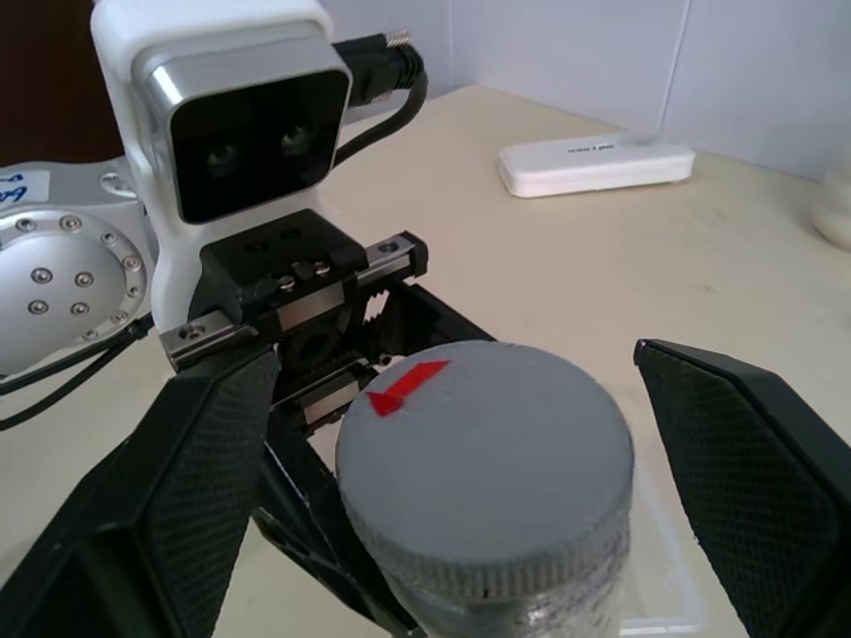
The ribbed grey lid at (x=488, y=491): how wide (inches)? 1.8
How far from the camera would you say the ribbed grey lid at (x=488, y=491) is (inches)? 2.9
